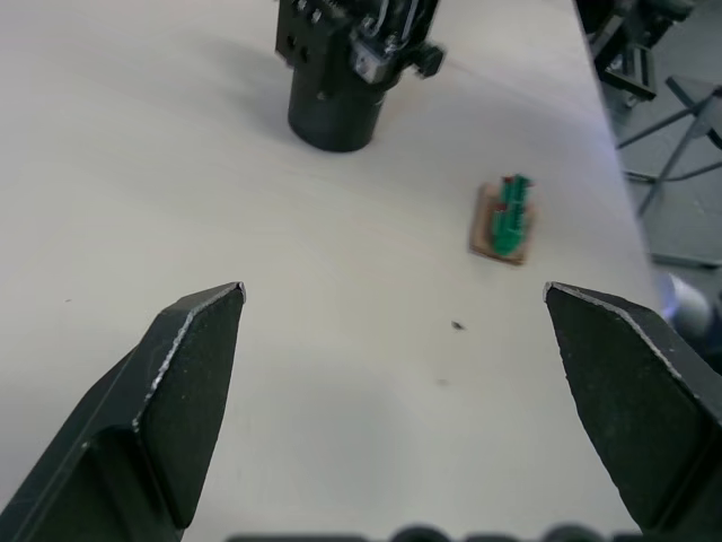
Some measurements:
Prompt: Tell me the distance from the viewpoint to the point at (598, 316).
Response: 3.1 inches

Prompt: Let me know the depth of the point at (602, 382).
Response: 3.1 inches

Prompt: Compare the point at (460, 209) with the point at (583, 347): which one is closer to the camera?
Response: The point at (583, 347)

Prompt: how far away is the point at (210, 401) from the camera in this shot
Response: 3.1 inches

